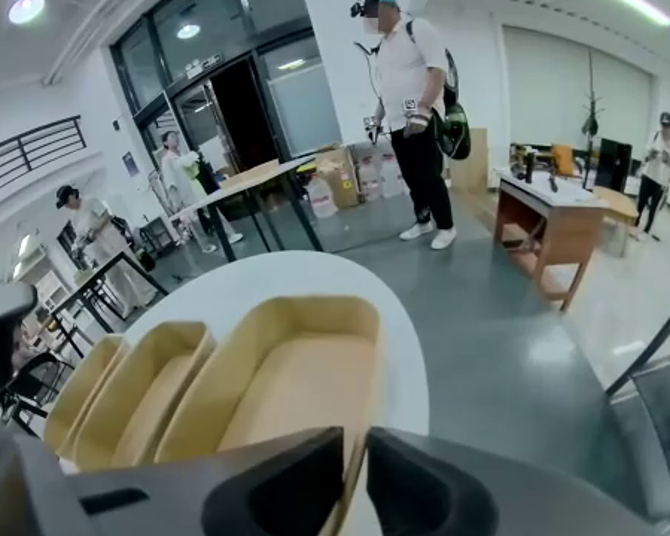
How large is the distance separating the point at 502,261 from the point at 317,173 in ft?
7.15

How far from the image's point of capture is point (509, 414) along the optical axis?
530 millimetres

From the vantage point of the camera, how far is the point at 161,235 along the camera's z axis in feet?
13.16

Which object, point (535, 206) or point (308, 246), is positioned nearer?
point (535, 206)

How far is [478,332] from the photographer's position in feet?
2.81

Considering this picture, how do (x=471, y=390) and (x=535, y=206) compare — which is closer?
(x=471, y=390)

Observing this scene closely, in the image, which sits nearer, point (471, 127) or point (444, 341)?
point (444, 341)

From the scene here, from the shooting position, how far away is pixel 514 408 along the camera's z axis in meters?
0.54

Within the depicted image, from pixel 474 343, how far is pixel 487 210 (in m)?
1.76

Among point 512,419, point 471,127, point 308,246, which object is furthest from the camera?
point 471,127

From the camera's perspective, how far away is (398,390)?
0.452 ft

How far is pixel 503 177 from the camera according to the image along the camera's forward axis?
47.48 inches

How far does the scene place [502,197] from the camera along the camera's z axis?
1.28 meters

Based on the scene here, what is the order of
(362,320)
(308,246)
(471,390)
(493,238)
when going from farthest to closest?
1. (308,246)
2. (493,238)
3. (471,390)
4. (362,320)

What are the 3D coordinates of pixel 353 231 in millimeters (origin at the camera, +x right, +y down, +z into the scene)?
(173, -348, 2150)

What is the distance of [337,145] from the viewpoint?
3035 mm

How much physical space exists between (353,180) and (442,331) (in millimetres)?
2333

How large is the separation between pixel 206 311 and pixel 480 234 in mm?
1835

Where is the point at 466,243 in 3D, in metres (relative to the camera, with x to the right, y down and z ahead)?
(0.946, -0.209, 1.494)

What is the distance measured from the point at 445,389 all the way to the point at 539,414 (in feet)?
1.20

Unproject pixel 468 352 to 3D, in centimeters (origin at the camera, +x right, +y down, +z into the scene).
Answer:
(55.9, 33.7, 79.6)

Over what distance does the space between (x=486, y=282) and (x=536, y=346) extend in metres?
0.48

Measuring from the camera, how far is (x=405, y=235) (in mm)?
1726
